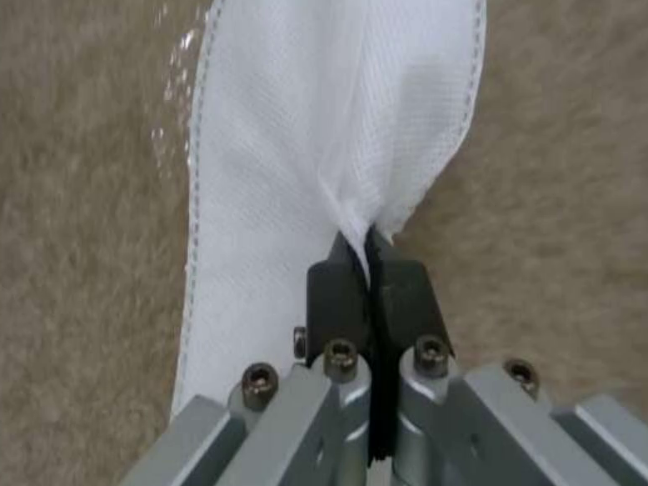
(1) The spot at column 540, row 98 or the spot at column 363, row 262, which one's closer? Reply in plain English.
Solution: The nearer to the camera, of the spot at column 363, row 262 and the spot at column 540, row 98, is the spot at column 363, row 262.
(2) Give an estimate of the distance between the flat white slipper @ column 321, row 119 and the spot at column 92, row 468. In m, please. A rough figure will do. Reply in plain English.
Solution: The 3D distance between the flat white slipper @ column 321, row 119 and the spot at column 92, row 468 comes to 0.13 m.
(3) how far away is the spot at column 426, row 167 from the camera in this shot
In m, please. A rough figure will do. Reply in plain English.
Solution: In camera coordinates, the spot at column 426, row 167 has a depth of 0.15 m.
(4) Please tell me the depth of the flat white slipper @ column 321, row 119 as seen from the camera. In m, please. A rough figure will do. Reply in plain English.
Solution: The z-distance from the camera to the flat white slipper @ column 321, row 119 is 0.15 m.
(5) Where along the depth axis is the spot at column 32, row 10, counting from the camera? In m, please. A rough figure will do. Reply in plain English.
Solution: Measured from the camera, the spot at column 32, row 10 is 0.22 m away.
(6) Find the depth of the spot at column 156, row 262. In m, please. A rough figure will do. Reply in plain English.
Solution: From the viewpoint of this photo, the spot at column 156, row 262 is 0.17 m away.
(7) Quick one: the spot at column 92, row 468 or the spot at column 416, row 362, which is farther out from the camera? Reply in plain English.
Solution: Of the spot at column 416, row 362 and the spot at column 92, row 468, the camera is farther from the spot at column 92, row 468.
